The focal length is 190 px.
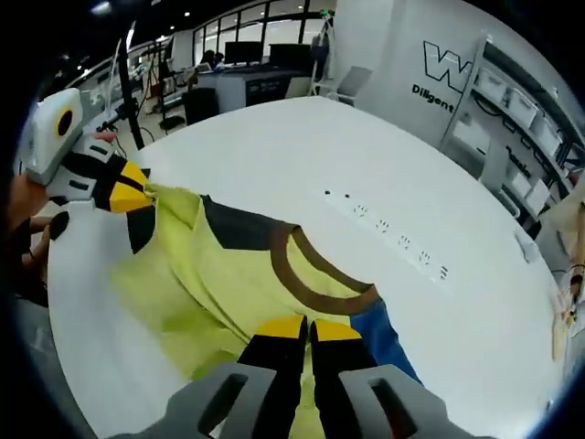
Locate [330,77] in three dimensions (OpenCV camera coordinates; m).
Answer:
(0.314, -1.747, 1.718)

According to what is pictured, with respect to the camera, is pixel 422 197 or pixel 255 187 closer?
pixel 255 187

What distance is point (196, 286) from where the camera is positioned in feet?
0.558

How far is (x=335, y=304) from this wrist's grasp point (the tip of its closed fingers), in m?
0.069

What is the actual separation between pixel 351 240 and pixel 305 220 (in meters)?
0.067

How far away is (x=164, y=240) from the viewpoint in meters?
0.177

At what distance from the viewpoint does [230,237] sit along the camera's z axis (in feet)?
0.741

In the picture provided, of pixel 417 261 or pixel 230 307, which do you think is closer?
pixel 230 307

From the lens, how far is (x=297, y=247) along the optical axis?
0.755ft

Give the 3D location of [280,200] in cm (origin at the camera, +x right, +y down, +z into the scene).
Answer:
(-3.4, -4.1, 28.2)

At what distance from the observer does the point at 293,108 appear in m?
0.583

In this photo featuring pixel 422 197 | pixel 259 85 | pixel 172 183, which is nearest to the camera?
pixel 172 183

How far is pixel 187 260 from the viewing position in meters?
0.181

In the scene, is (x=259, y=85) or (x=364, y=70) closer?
(x=364, y=70)

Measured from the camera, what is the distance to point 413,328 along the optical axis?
0.592 ft

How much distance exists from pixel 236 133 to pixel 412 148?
52.4 cm

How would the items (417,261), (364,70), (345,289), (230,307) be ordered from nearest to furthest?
1. (230,307)
2. (345,289)
3. (417,261)
4. (364,70)

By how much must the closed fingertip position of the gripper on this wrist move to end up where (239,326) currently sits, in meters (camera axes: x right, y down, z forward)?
(-0.067, 0.032, 0.022)

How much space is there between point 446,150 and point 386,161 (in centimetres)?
171.6

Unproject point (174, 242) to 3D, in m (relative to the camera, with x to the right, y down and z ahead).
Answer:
(-0.142, 0.016, 0.179)

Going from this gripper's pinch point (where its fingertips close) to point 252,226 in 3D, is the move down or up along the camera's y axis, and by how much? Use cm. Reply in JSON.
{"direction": "up", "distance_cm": 5.8}

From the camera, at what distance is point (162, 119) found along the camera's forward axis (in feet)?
7.635

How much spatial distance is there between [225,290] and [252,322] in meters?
0.042

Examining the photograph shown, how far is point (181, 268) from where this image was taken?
177 millimetres

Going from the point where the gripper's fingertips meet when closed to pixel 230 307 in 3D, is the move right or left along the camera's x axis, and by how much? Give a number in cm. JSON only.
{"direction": "left", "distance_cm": 7.8}

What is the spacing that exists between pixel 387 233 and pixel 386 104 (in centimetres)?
233.9

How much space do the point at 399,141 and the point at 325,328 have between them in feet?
2.060
